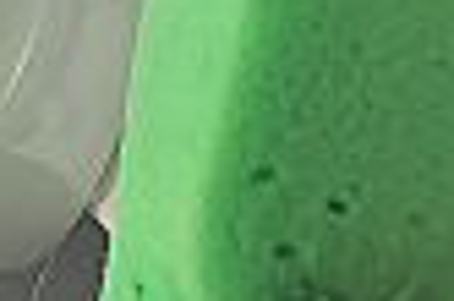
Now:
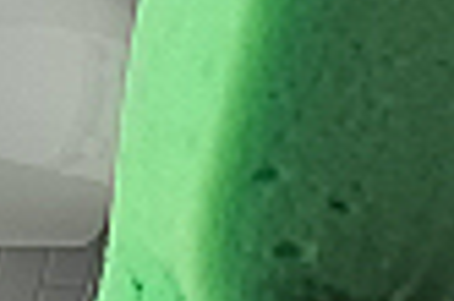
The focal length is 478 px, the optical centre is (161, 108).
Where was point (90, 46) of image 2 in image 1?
out of view
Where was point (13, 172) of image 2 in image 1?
out of view
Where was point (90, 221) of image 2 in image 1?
[32, 248]
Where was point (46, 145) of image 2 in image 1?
out of view
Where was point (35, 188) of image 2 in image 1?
out of view
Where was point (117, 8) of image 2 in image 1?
out of view
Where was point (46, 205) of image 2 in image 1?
out of view
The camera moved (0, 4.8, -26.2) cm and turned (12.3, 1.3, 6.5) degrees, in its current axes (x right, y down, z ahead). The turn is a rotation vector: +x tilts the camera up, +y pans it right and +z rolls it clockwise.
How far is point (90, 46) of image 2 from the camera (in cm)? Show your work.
Same point in image 1: out of view, so can't triangulate
Estimated depth ≈ 54.3 cm
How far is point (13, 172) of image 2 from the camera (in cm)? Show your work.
Same point in image 1: out of view, so can't triangulate
Estimated depth ≈ 51.0 cm
